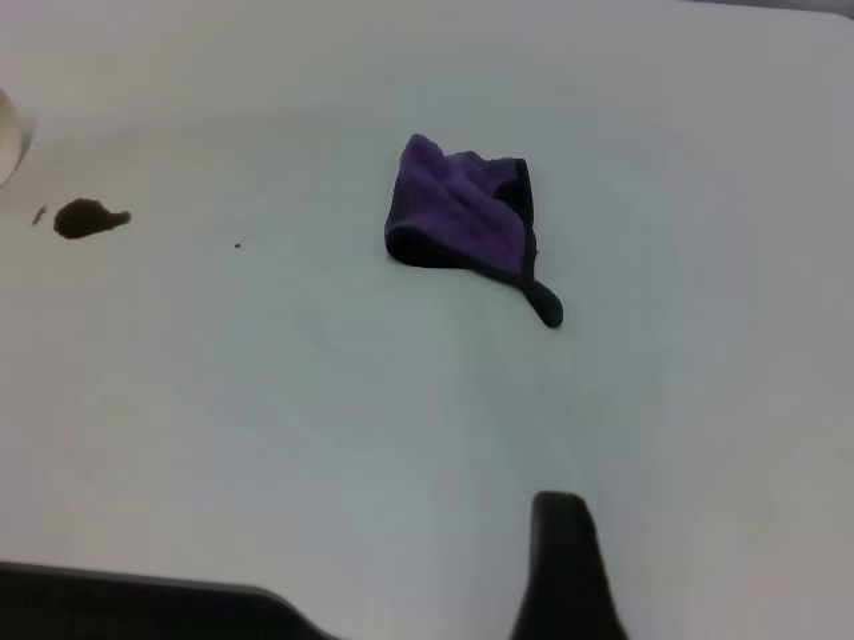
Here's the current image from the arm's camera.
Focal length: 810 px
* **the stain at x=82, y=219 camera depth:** 25.0 inches.
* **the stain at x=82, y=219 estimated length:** 2.3 inches.
